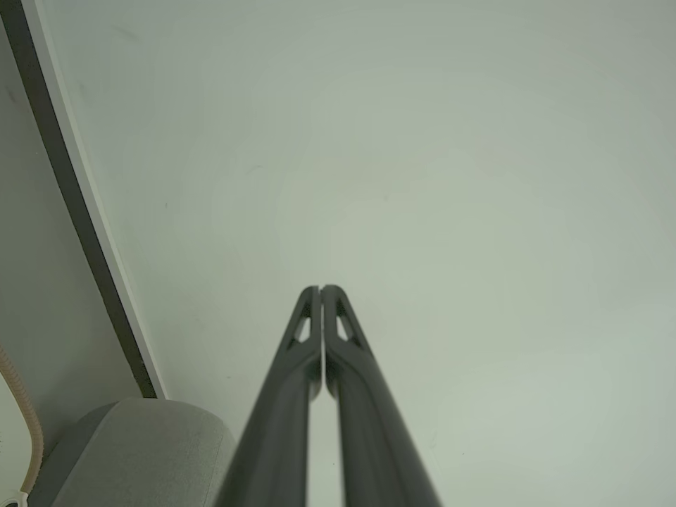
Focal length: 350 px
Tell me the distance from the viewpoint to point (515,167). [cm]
Somewhere near 62.9 centimeters.
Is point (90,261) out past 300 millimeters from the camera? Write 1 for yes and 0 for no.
1
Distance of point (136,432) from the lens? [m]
About 0.565 meters.
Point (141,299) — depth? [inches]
The camera is 29.5 inches from point (141,299).
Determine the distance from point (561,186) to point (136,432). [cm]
approx 88.5 centimeters
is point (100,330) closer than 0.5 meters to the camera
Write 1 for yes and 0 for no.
0
